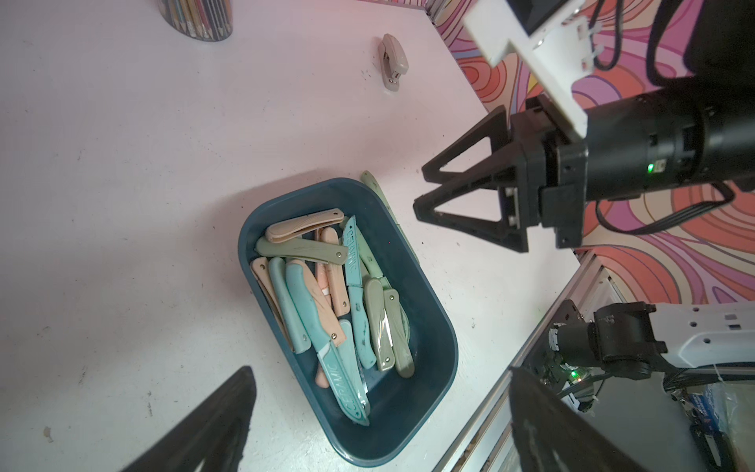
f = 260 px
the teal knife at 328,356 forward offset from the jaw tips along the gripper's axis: 12.2 centimeters
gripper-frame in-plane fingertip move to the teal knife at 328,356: left: 4.9 centimeters; down: 13.7 centimeters
